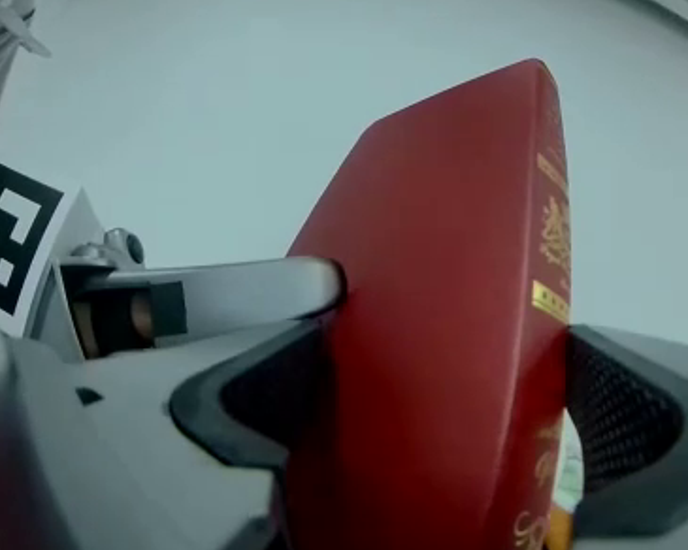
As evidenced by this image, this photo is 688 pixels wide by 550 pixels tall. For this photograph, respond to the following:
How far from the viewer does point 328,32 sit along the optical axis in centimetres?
75.0

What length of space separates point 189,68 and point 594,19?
1.688 m

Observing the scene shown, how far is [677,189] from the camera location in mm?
567

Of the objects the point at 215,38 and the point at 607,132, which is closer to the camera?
the point at 607,132

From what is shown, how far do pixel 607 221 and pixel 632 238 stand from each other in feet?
0.399

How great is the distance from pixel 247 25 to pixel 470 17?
2.694 feet

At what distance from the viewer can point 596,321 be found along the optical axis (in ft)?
2.124

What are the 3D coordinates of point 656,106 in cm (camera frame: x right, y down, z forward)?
(125.2, -62.3, 55.5)

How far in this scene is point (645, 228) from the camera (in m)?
0.606

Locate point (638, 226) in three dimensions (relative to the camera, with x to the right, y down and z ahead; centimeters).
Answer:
(94.7, -9.4, 61.1)

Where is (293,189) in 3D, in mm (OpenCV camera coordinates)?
(-143, -223, 765)

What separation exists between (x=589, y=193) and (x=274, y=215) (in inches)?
37.27

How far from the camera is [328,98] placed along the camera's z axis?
2.464ft

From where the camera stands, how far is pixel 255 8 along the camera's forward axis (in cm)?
78.4

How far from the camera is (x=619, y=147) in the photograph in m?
0.608

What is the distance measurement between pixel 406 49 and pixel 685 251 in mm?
1285

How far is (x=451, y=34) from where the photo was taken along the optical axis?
0.689m

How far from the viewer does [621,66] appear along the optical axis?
0.574 meters

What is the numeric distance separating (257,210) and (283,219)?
0.080 metres
